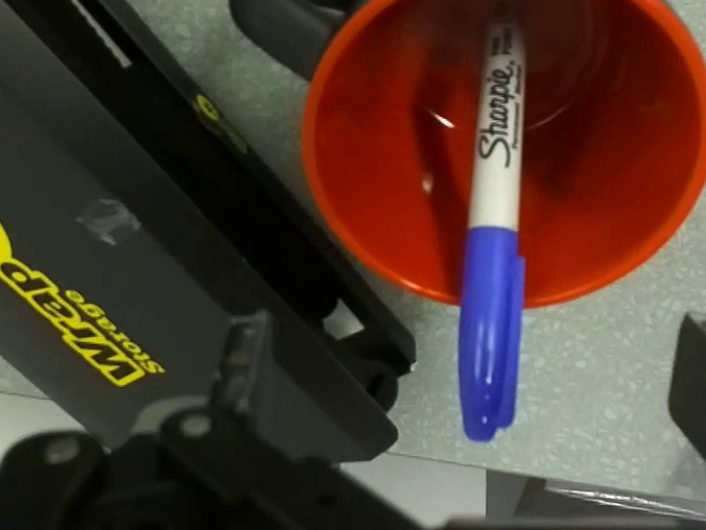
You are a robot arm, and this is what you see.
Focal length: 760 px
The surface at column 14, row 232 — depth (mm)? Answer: 259 mm.
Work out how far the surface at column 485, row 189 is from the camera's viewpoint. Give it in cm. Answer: 19.2 cm.
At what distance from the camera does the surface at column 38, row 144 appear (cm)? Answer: 22.2 cm.
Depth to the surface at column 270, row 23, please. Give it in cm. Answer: 17.9 cm.
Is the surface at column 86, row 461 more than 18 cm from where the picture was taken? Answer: No.
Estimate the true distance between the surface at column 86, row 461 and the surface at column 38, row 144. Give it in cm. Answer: 14.5 cm.
